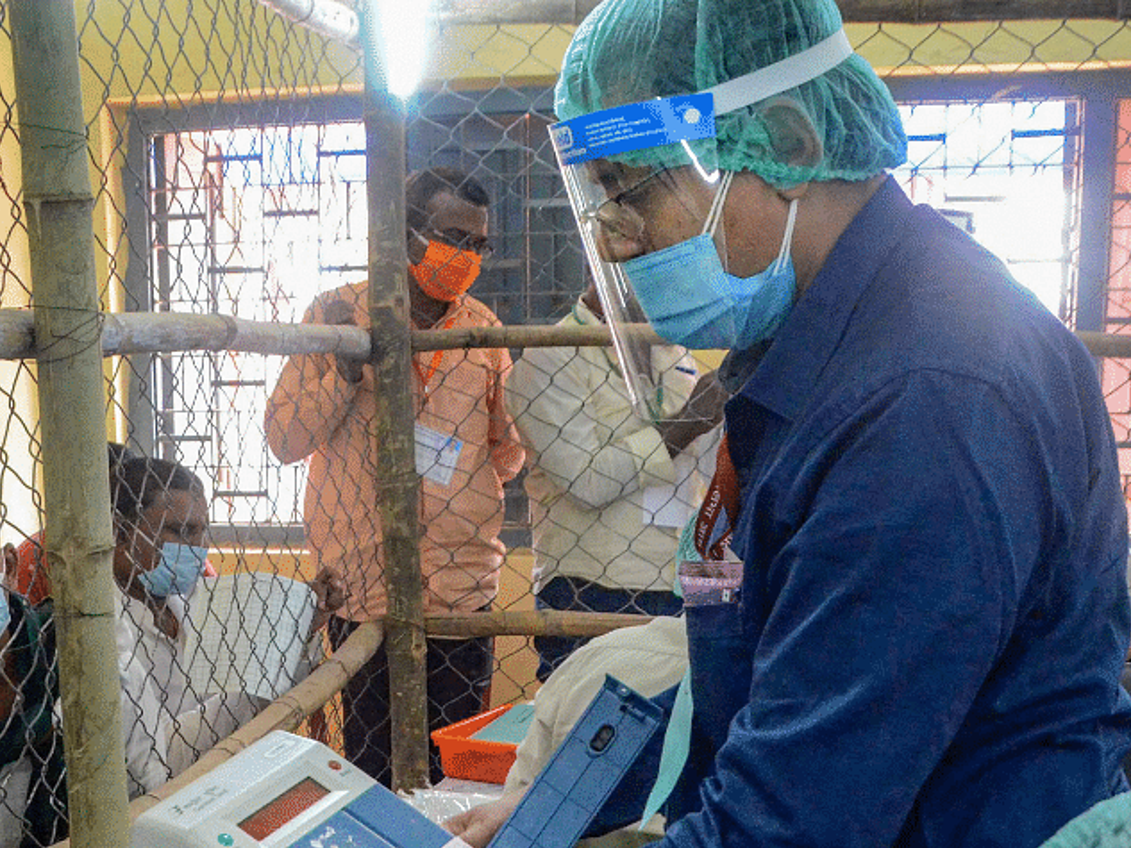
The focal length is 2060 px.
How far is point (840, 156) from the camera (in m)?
1.625
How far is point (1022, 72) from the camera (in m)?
5.111
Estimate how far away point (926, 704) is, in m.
1.487
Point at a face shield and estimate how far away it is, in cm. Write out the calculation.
Pixel: (661, 190)
Opposite edges: (615, 359), (840, 31)
Size in pixels = sqrt((840 - 615)**2 + (359 - 31)**2) = 398 px
True size ~ 32.0 cm
Depth = focal length * true size / size in pixels = 2060 * 32.0 / 398 = 165.6 cm
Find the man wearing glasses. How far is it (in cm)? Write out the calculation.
Pixel: (444, 461)
Opposite edges: (390, 775), (420, 172)
Size in pixels = sqrt((420 - 390)**2 + (775 - 172)**2) = 604 px
True size ~ 107.8 cm
Depth = focal length * true size / size in pixels = 2060 * 107.8 / 604 = 367.7 cm
